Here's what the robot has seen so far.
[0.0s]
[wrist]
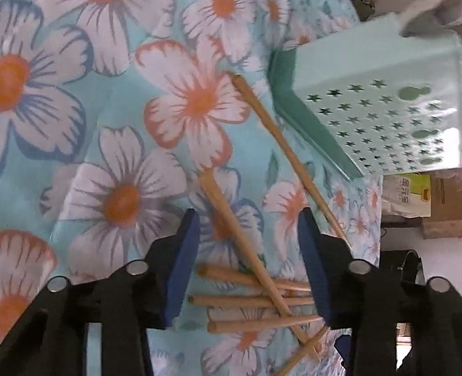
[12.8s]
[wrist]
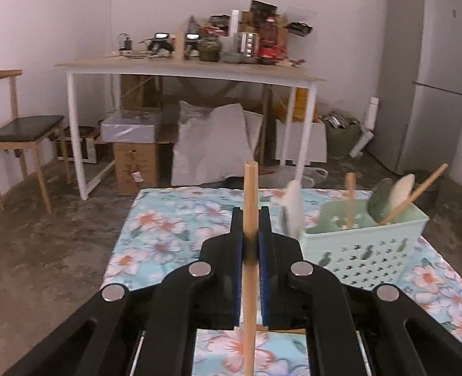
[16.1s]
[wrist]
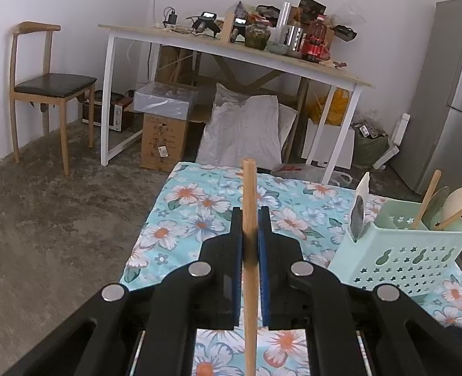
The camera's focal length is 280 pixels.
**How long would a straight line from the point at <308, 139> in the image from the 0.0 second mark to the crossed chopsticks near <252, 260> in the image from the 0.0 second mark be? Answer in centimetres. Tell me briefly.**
Roughly 11.9 centimetres in a straight line.

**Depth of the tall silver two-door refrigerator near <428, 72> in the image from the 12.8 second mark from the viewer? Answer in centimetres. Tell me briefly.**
150.7 centimetres.

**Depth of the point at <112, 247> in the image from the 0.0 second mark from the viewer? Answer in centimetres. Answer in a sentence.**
The camera is 10.3 centimetres from the point at <112, 247> in the image from the 0.0 second mark.

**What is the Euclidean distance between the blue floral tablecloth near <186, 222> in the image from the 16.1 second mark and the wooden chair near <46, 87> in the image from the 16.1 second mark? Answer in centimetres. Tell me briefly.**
Roughly 115.2 centimetres.

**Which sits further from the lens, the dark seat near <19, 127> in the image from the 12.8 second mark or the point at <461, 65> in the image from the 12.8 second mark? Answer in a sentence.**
That would be the point at <461, 65> in the image from the 12.8 second mark.

